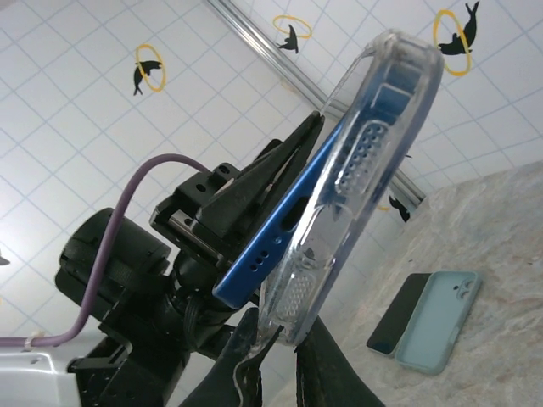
Prompt: With respect to the gripper, is the pale green case located at (437, 320) located on the left or on the right?
Response: right

Prompt: Lateral offset, tool tip to the phone case located at (361, 170), in cm? Just the number. Count left as positive.
Response: -1.3

Prompt: Find the distance between the phone case located at (361, 170) and the camera. Answer in cm. Just the number.
Response: 5.7

Prompt: Compute the distance along the gripper's forward axis from the finger tips to the pale green case located at (437, 320). Answer in cm. Just the number.
Response: 25.7

